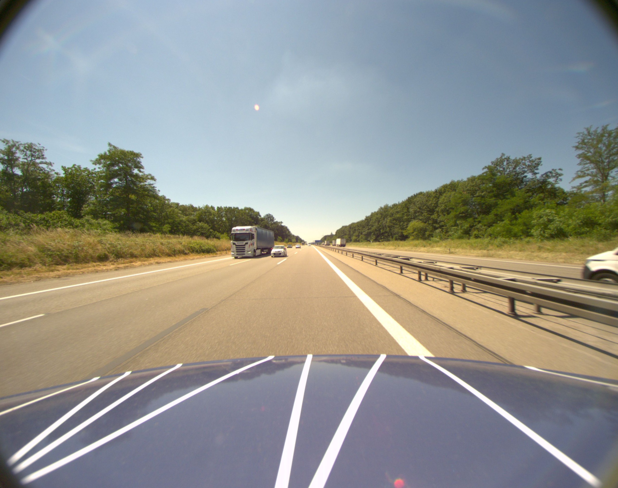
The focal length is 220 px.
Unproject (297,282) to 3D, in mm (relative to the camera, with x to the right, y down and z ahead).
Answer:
(-535, 1532, 9110)

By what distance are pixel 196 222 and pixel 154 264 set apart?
59.2 m

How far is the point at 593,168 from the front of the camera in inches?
1207

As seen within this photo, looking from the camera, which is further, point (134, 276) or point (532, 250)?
point (532, 250)

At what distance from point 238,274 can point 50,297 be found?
685 cm

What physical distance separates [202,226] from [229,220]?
437 inches

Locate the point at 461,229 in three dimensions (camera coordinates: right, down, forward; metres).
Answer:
(33.17, -3.64, 47.67)

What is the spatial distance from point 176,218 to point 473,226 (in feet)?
236

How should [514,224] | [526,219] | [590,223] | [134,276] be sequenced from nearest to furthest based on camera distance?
[134,276], [590,223], [526,219], [514,224]

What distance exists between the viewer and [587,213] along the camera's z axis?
22924mm

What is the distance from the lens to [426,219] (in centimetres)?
7193

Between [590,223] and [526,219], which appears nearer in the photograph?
[590,223]

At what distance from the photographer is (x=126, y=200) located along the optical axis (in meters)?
29.2

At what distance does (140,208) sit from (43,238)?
20.9 meters

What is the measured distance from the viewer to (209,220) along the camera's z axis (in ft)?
226

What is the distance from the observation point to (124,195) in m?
30.9

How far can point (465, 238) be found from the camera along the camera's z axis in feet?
132

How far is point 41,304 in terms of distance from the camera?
687cm

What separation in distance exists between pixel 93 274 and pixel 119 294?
9.11m

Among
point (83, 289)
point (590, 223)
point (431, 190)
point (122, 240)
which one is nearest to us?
point (83, 289)

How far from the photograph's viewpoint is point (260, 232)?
30.1 metres

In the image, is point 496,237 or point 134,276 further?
point 496,237

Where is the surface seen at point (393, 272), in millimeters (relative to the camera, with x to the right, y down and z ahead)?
(4285, 1363, 11119)
